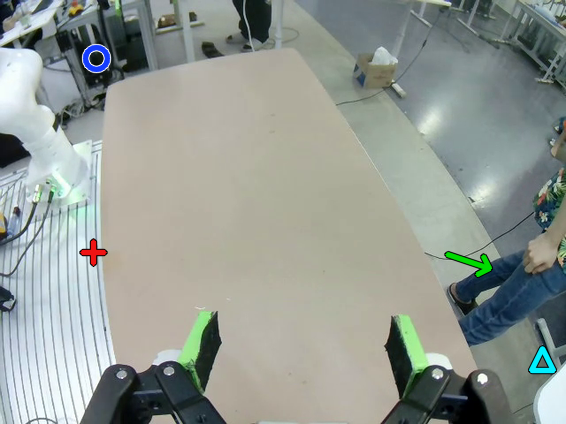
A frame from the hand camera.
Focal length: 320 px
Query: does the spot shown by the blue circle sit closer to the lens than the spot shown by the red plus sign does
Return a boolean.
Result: False
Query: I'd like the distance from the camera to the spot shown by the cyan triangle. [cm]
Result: 129 cm.
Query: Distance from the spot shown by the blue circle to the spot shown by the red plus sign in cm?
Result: 225 cm.
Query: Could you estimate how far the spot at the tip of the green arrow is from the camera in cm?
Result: 119 cm.
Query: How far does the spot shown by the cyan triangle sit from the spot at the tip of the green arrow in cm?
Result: 86 cm.
